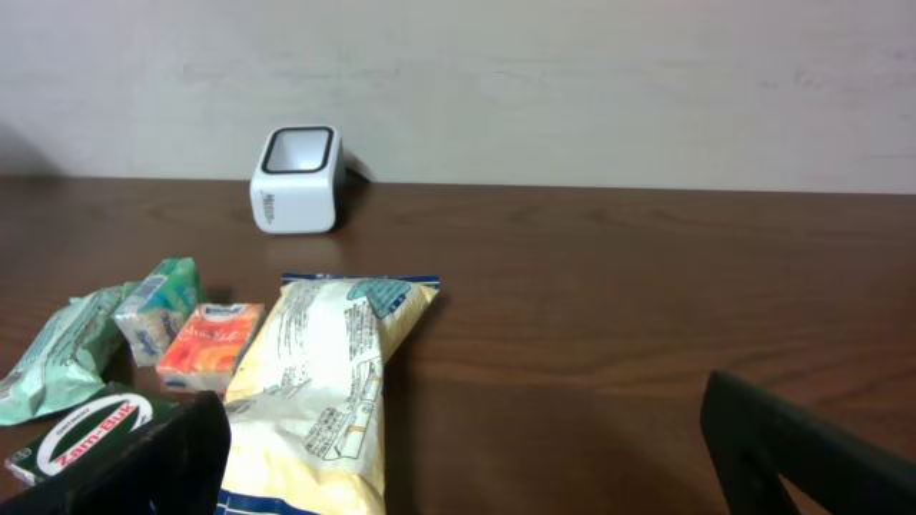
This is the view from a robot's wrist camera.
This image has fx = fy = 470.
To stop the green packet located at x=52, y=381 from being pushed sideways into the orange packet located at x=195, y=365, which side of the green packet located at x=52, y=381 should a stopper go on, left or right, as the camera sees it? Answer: right
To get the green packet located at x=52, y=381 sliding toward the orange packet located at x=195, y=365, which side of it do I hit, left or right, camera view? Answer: left
